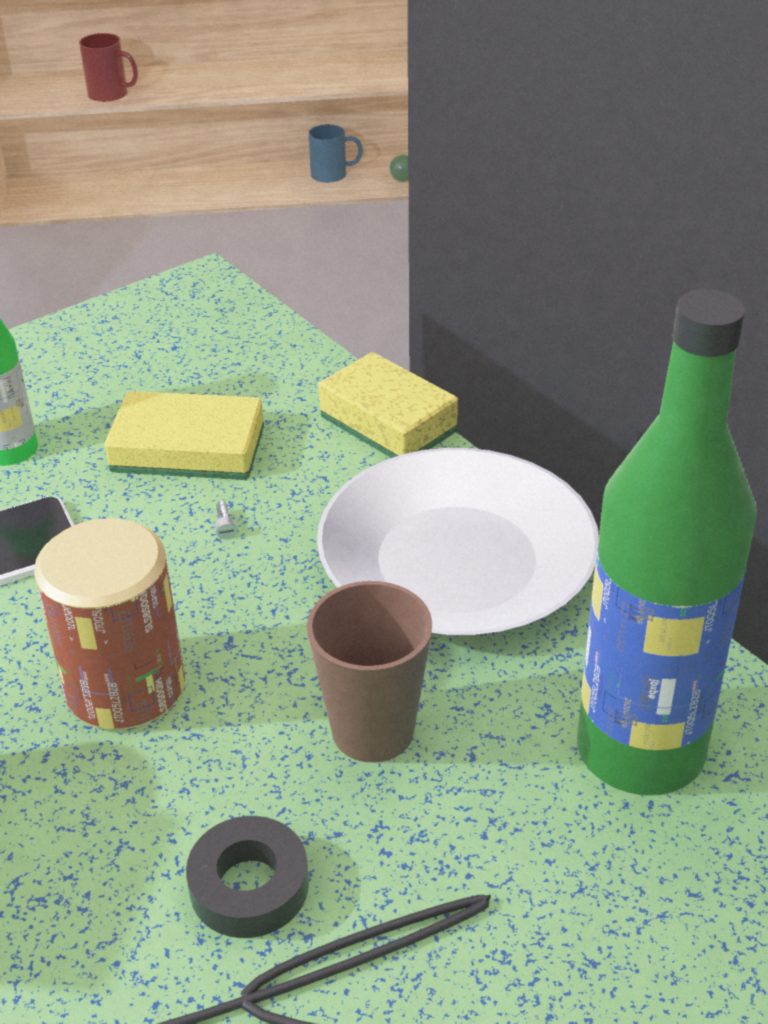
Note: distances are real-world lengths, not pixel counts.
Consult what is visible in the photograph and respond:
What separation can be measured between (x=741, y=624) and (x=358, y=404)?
1.438 ft

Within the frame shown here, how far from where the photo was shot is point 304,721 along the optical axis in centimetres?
83.9

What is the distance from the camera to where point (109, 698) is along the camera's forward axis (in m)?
0.814

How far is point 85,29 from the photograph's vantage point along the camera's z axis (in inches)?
110.09

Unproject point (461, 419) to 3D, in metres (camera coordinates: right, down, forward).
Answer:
(0.083, -0.099, 1.485)

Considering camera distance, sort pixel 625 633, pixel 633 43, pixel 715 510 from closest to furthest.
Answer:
pixel 715 510, pixel 625 633, pixel 633 43

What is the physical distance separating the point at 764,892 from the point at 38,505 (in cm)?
54.9

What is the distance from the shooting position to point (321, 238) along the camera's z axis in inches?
109.76

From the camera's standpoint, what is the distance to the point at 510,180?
125.2 cm

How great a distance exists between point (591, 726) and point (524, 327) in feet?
2.018

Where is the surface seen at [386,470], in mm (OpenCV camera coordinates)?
(2, -29, 986)

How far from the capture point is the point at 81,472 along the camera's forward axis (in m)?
1.026

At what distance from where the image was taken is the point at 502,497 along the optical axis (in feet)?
3.219

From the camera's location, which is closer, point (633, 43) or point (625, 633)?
point (625, 633)

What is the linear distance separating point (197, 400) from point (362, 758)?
0.350 meters

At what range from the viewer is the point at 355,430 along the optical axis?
1.049 m

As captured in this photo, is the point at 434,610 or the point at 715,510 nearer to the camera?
the point at 715,510

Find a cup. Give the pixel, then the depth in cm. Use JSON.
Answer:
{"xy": [370, 637], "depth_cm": 82.0}
